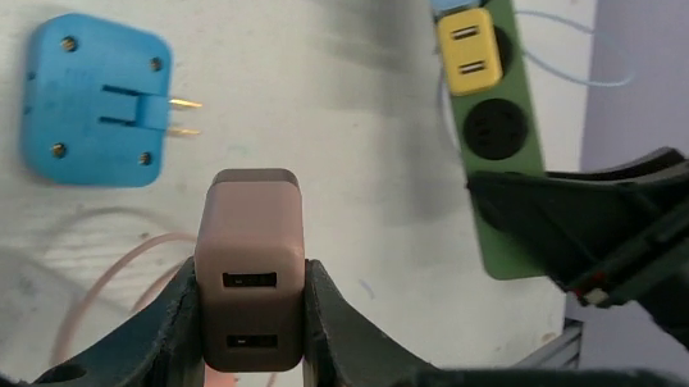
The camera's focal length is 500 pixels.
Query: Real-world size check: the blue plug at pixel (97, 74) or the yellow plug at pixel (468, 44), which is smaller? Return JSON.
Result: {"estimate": "yellow plug"}
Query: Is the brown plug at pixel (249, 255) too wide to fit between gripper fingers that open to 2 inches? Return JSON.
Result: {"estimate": false}
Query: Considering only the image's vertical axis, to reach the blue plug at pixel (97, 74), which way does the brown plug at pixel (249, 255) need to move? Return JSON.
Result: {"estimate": "up"}
